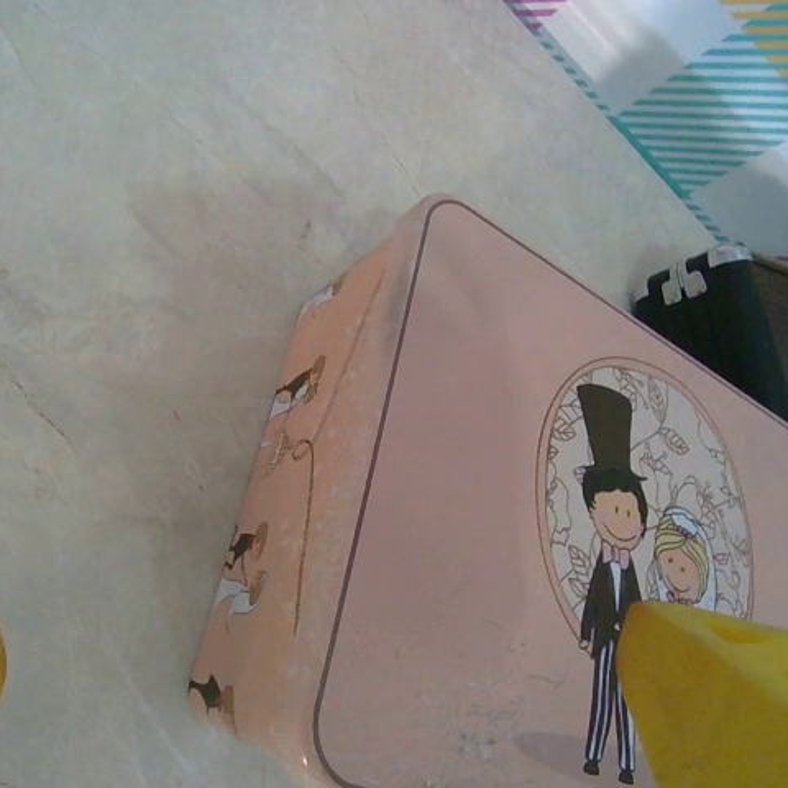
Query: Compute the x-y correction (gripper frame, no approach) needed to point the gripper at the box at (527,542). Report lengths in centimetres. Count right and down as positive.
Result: (7, 5)
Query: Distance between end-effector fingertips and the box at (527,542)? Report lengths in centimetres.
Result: 12
